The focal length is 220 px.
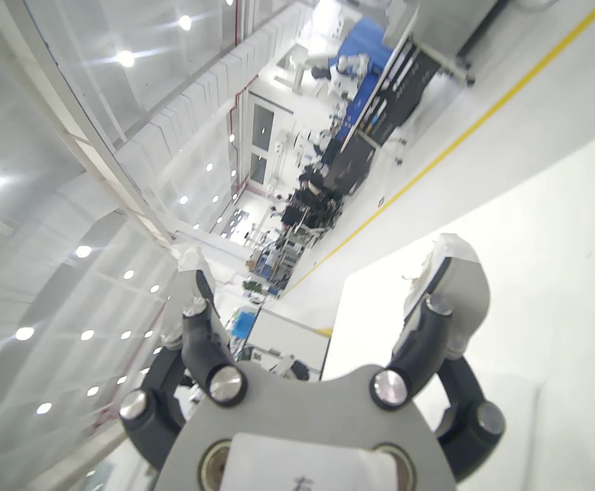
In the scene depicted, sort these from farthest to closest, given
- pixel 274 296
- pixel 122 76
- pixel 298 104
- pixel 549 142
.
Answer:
pixel 274 296
pixel 298 104
pixel 122 76
pixel 549 142

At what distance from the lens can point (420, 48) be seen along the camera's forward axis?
1.90 metres

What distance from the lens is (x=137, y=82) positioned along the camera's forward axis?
2.91 meters

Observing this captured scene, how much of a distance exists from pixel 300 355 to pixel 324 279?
183.6 centimetres

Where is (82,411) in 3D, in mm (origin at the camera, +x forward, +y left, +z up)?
(4210, 4906, -3834)

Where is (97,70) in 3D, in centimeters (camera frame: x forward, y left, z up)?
(236.7, 249.4, 197.5)

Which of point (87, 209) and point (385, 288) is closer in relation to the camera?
point (385, 288)

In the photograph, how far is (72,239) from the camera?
107.35 inches

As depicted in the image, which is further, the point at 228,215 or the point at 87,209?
the point at 228,215

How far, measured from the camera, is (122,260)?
3.87m

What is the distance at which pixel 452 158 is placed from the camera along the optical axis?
1.80 metres

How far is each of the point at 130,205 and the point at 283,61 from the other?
4.47 m

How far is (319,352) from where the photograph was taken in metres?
2.26

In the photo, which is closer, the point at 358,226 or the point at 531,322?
the point at 531,322

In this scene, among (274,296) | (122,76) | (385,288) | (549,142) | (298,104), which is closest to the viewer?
(385,288)

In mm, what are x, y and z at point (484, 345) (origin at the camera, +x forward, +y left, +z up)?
(303, -249, -153)

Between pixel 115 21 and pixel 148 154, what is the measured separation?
5.322 feet

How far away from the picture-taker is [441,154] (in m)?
1.98

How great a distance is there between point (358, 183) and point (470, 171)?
3.24m

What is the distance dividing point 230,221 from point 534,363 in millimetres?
6590

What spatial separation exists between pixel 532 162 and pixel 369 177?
3101 millimetres

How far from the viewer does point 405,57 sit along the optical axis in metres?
2.05

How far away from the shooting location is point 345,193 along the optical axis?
469.7 cm
